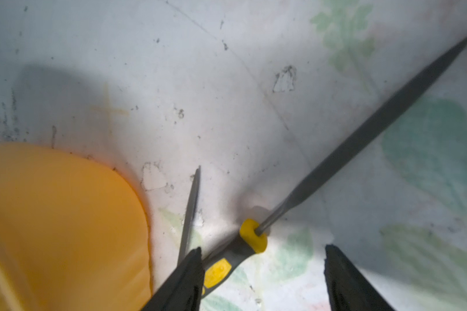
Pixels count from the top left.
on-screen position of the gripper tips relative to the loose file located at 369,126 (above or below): below
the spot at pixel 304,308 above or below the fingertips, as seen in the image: below
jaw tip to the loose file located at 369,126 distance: 0.075 m
